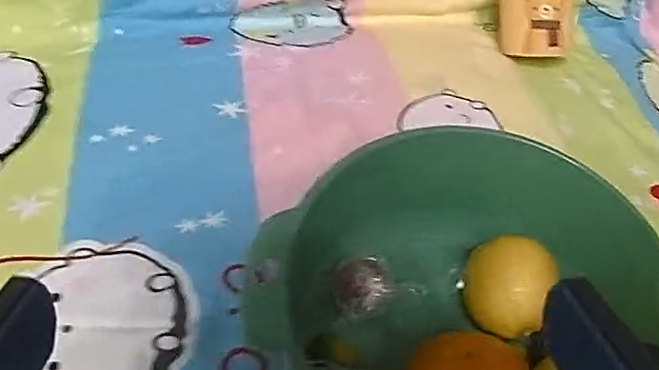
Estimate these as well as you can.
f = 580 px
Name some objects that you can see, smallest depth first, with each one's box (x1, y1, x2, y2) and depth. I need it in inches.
1. yellow lemon: [463, 235, 559, 339], 11.1 in
2. plastic-wrapped fruit: [330, 257, 395, 321], 11.5 in

